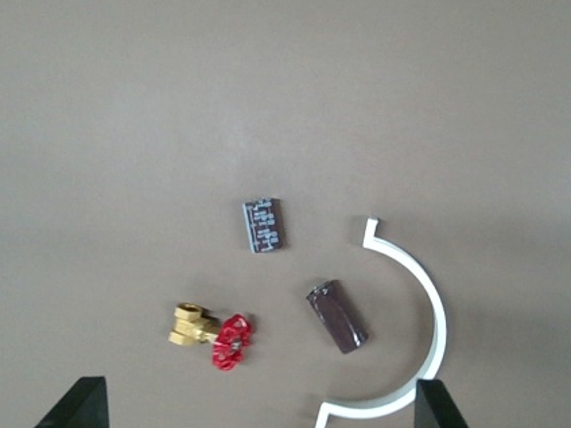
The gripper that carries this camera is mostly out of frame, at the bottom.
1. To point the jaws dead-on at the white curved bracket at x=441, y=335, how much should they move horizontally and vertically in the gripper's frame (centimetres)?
13.8 right, then 7.2 down
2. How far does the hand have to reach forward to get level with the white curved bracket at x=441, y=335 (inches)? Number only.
11.2
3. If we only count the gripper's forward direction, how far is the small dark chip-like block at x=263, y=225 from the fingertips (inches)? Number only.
12.1
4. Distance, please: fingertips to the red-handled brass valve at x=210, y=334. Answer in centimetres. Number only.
32.6
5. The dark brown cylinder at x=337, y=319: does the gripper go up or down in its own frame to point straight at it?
down
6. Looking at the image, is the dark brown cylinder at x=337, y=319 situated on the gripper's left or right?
right
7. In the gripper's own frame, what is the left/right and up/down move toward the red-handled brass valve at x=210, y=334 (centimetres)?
6.7 left, then 7.9 down
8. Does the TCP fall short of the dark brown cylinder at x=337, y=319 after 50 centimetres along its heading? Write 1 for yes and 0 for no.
0
